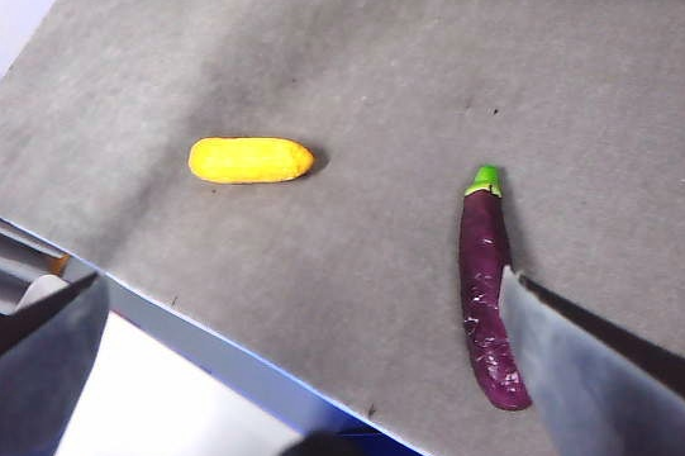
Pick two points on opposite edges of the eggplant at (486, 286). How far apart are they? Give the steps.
Actual span ≈ 15.2 cm
Edge pixels: (472, 184), (503, 408)
Apparent span = √((503 − 472)² + (408 − 184)²) = 226 px
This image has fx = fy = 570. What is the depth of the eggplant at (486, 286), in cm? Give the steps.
Depth = focal length × actual span / apparent span = 570 × 15.2 / 226 = 38.3 cm
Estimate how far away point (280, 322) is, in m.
0.466
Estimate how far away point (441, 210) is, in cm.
44.1
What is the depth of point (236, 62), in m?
0.633
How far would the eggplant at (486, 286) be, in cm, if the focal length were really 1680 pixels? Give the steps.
Depth = focal length × actual span / apparent span = 1680 × 15.2 / 226 = 113.0 cm
